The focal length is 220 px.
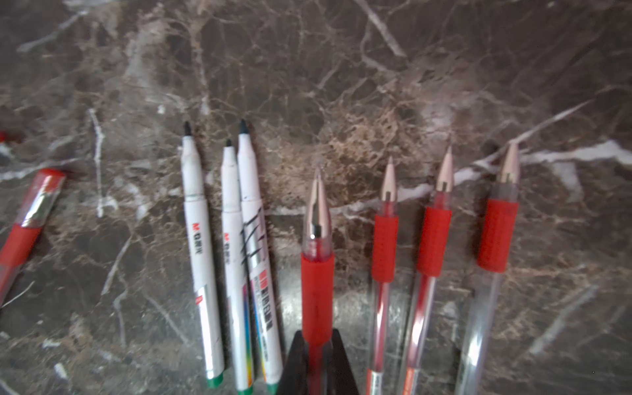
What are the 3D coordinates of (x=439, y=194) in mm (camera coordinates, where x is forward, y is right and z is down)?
(96, 54, -1)

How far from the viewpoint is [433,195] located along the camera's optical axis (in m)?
0.10

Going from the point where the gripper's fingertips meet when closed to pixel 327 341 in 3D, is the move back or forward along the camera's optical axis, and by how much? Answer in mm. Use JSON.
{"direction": "back", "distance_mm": 18}

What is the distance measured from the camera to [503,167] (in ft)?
0.30

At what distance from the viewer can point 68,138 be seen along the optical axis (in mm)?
122

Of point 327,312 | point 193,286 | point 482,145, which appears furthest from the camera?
point 193,286

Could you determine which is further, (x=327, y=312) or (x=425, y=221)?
(x=425, y=221)

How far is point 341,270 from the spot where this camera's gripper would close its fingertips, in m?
0.03

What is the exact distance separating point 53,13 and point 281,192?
14.4cm

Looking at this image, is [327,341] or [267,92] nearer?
[327,341]

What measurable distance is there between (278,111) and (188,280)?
0.10 metres

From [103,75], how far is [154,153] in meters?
0.04

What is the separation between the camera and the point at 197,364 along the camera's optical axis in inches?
5.33

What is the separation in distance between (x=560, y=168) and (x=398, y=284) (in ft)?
0.28

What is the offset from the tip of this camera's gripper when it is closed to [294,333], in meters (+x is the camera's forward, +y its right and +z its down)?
(0.029, -0.010, 0.020)

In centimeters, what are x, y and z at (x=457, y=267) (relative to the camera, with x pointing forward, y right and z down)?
(10.8, 7.0, 3.2)

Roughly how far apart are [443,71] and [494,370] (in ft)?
0.46

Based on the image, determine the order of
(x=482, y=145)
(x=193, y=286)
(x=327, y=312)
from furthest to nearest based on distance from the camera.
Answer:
(x=193, y=286)
(x=482, y=145)
(x=327, y=312)

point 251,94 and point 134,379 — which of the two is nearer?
point 251,94

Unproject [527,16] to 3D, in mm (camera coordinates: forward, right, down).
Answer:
(89, 86, -69)

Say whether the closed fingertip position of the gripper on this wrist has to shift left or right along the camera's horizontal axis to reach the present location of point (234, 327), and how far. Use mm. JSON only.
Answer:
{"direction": "left", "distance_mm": 40}

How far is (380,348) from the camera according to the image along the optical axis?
11.1cm

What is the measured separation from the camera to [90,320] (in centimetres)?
14.0

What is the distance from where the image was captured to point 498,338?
0.362ft

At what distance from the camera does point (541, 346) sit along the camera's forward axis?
0.11m

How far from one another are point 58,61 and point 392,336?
221mm

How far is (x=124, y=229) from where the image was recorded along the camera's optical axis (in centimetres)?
12.7
